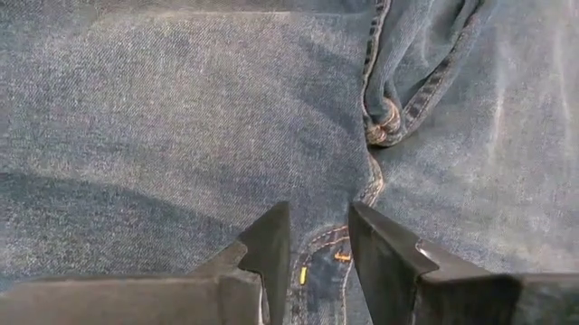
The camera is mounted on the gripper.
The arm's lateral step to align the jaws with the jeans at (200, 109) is 5cm left.
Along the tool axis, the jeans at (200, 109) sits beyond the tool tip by 4cm.
